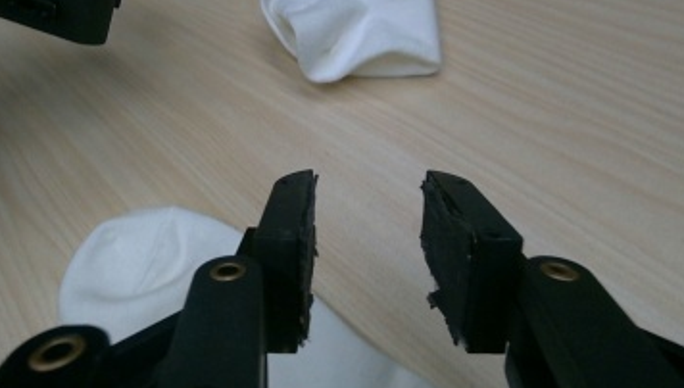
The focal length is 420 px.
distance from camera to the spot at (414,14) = 21 cm.
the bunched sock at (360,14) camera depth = 21 cm.
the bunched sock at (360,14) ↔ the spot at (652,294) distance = 17 cm.
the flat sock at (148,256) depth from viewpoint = 17 cm.
